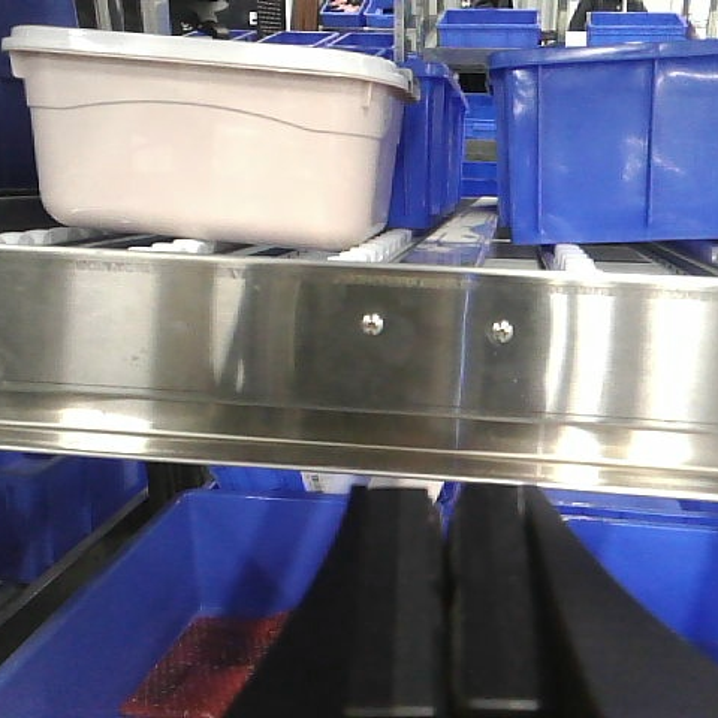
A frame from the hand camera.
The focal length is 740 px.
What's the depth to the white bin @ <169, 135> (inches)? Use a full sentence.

From the viewpoint of this photo, the white bin @ <169, 135> is 22.5 in away.

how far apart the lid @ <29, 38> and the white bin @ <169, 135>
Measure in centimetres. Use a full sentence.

In the real scene, the lid @ <29, 38> and the white bin @ <169, 135> are separated by 13.1 cm, point to point.

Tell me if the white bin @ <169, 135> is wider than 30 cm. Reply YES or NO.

NO

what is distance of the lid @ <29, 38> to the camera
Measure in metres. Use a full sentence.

The distance from the camera to the lid @ <29, 38> is 0.574 m.

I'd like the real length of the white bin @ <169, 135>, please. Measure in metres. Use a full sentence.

The true length of the white bin @ <169, 135>, not its pixel size, is 0.291 m.

